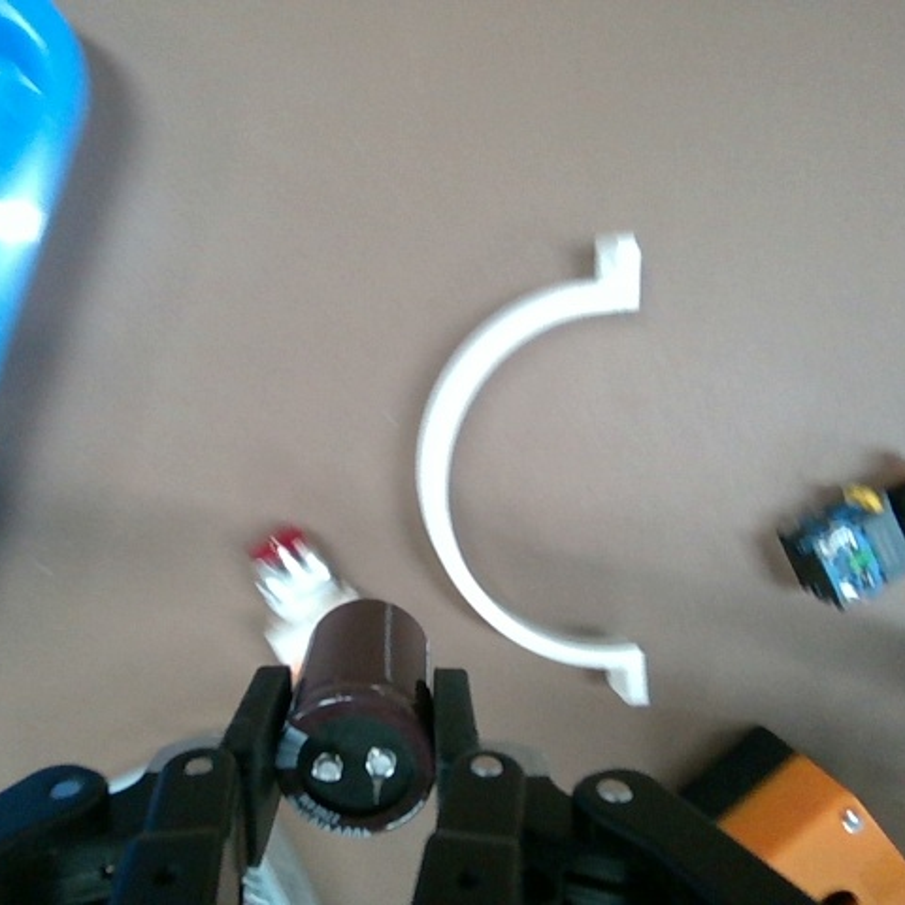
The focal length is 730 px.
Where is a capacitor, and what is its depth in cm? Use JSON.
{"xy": [355, 749], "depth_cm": 13.4}
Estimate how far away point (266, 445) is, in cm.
31.0
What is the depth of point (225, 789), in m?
0.113
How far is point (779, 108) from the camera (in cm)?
31.5
